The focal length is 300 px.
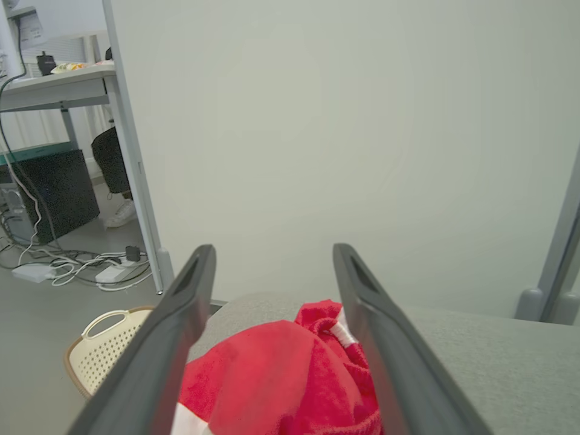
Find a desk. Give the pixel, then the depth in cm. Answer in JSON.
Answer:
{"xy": [33, 91], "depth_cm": 94.4}

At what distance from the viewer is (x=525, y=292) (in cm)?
66.4

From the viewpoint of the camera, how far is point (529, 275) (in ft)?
2.144

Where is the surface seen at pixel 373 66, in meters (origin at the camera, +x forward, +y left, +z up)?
(0.605, -0.166, 0.303)

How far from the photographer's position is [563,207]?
593 mm

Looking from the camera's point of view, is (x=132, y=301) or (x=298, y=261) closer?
(x=298, y=261)

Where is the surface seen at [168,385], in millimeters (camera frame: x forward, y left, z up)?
(62, 27, -37)

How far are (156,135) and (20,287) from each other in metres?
0.965

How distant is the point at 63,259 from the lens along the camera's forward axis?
4.370ft

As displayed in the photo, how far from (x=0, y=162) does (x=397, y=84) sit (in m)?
1.646

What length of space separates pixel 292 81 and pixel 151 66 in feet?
1.191

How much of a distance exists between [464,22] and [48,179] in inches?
74.06

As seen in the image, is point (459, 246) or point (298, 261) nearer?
point (459, 246)

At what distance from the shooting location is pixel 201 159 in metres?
0.777

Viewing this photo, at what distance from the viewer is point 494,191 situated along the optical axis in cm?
61.8

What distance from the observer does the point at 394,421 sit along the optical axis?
0.194 feet

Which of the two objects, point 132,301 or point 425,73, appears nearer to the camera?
point 425,73

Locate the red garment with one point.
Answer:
(275,374)

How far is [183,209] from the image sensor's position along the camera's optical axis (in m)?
0.847
